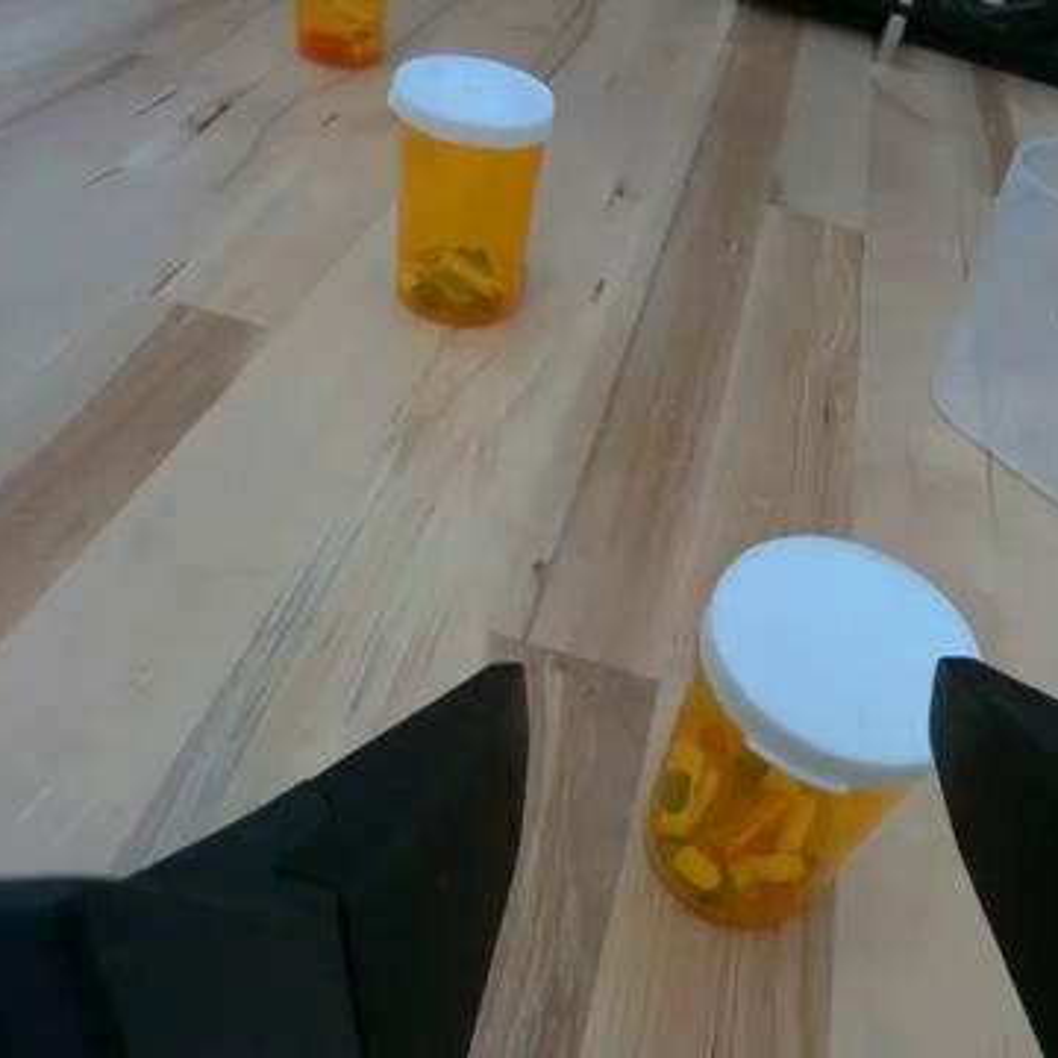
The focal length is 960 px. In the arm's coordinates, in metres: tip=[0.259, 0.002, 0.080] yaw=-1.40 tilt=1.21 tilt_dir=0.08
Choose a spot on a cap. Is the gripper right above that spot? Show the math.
Cap: at (833, 648)
Spot straight below the gripper: (590, 1025)
Offset right in the image: about 0.024 m
Offset up in the image: about 0.033 m
Image right, in the arm's axes = (cos(yaw), sin(yaw)) = (cos(-1.40), sin(-1.40)) = (0.170, -0.985)
Image up, in the arm's axes = (-sin(yaw), cos(yaw)) = (0.985, 0.170)
Move = offset right * image right + offset up * image up = 0.024 * (0.170, -0.985) + 0.033 * (0.985, 0.170) = (0.037, -0.018) m
Target = tip + move = (0.259, 0.002) + (0.037, -0.018) = (0.296, -0.016) m
Distance to move = sqrt(0.037^2 + (-0.018)^2) = 0.041 m
Lined up (within 0.02 m)? 0.041 >= 0.02, so no
